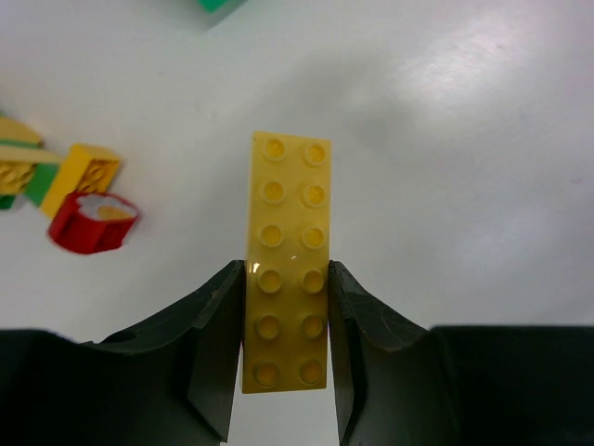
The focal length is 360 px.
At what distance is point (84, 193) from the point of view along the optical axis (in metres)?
0.279

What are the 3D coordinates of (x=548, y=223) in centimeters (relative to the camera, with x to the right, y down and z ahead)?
(20.9, -0.4, 30.2)

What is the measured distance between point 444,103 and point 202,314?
10.65 inches

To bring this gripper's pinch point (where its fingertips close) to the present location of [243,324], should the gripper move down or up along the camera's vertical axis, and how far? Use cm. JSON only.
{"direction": "down", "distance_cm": 1.9}

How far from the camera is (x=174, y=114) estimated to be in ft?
0.997

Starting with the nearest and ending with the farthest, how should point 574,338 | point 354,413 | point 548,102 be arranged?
point 574,338
point 354,413
point 548,102

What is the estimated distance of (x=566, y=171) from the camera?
29.2 centimetres

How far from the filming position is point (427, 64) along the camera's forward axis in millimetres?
282

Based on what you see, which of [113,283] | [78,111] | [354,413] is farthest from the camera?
[113,283]

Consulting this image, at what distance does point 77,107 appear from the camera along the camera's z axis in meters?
0.308

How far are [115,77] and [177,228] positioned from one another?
136 millimetres

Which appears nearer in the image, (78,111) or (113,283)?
(78,111)

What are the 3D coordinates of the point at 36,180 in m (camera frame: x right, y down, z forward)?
(-0.205, -0.037, 0.280)

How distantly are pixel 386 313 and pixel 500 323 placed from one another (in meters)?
0.292

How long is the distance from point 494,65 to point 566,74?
0.056 metres

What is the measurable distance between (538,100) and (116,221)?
1.122ft

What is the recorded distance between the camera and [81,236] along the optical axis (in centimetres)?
26.3

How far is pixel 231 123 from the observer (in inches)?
11.90

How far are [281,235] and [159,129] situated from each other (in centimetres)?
22.5

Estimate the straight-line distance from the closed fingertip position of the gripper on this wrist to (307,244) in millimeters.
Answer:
21

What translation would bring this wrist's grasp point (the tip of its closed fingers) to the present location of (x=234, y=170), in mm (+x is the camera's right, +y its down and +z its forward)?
(-50, -65, 161)

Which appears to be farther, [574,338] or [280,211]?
[280,211]

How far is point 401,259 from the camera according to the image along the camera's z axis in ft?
1.042

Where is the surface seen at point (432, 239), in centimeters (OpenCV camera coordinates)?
(11.5, 1.0, 31.2)

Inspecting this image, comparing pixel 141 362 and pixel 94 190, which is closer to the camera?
pixel 141 362

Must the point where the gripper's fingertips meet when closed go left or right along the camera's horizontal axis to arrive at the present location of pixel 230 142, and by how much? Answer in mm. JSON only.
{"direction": "left", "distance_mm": 52}

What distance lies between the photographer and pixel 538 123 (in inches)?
11.25
